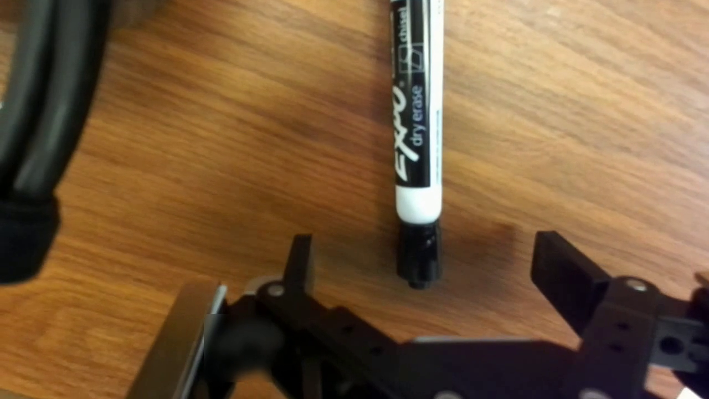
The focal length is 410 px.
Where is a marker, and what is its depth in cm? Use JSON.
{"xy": [420, 127], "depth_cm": 15.8}
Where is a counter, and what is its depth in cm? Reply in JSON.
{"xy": [248, 167], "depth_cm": 17.9}
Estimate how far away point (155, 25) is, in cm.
16.2
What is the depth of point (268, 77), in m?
0.169
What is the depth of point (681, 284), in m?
0.204
